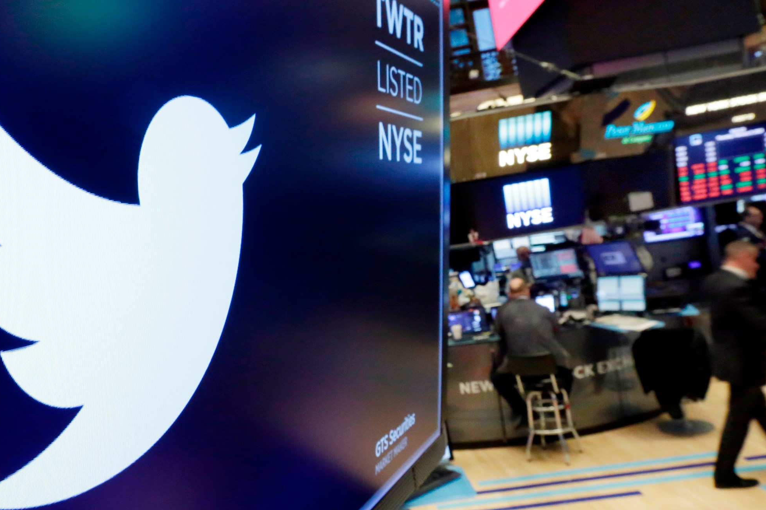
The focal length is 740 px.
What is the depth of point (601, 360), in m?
6.802
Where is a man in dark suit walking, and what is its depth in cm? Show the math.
Position in the image: (742, 359)
Endpoints: (736, 241), (749, 486)
Apparent span = √((749 − 736)² + (486 − 241)²) = 245 px
Real span ≈ 163.8 cm
Depth = focal length × real span / apparent span = 740 × 163.8 / 245 = 494.7 cm
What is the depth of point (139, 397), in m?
1.582
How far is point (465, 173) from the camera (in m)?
6.856
